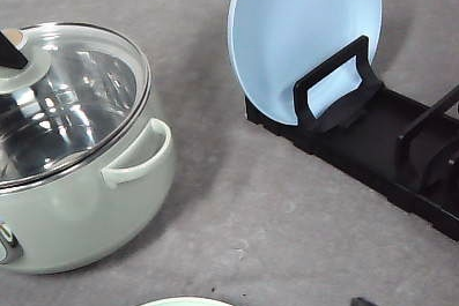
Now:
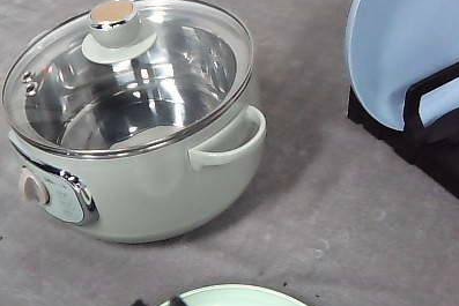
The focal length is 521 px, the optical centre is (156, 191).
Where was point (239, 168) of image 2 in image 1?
[154, 180]
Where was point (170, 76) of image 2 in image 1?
[75, 102]
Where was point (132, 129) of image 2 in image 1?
[47, 160]
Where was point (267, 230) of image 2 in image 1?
[189, 239]
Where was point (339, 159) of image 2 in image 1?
[246, 160]
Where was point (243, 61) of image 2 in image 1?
[141, 77]
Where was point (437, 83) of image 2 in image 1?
[320, 76]
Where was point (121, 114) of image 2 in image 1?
[34, 146]
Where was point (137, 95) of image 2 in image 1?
[45, 124]
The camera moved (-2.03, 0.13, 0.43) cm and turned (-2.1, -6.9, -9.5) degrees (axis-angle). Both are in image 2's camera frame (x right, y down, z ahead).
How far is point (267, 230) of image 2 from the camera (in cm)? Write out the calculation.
Match in image 1: (189, 239)
Lens distortion: small
Corrected for the turn = (189, 239) rotated by (2.1, 6.9, 9.5) degrees = (245, 230)
Disparity in x = 245 - 267 = -22 px
Pixels from centre = 245 - 156 = 89 px
Depth = (focal length · move right - pixels from centre · move ahead) / disparity = (521 · (-2.03) - 89 · 0.43) / (-22) = (-1057.63 - 38.27) / (-22) = -1095.9 / (-22) = 49.8 cm
